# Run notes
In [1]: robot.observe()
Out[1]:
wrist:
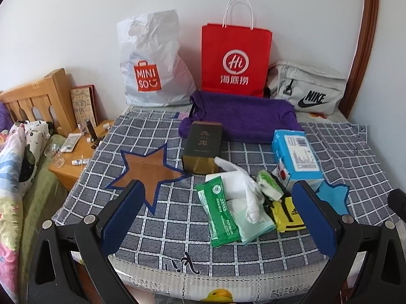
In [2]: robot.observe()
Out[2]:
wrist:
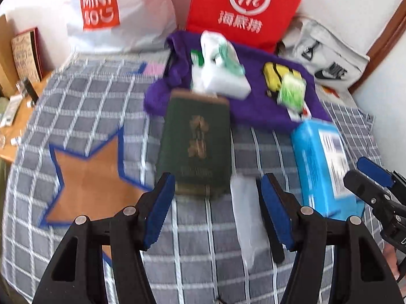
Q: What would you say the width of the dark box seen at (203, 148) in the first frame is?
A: About 3.2 in.
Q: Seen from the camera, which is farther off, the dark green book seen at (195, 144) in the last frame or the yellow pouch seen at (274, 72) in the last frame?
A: The yellow pouch is farther.
